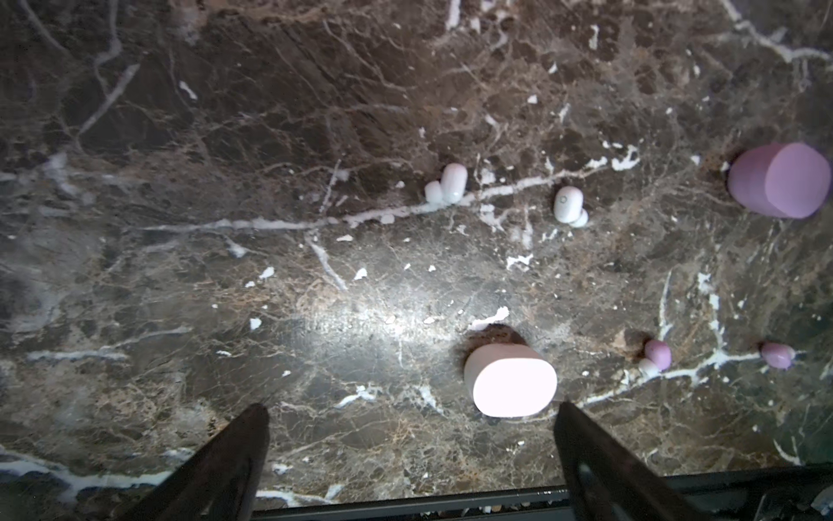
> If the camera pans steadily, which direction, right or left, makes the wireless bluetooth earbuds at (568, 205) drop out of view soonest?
left
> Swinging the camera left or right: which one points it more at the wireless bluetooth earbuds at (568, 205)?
right
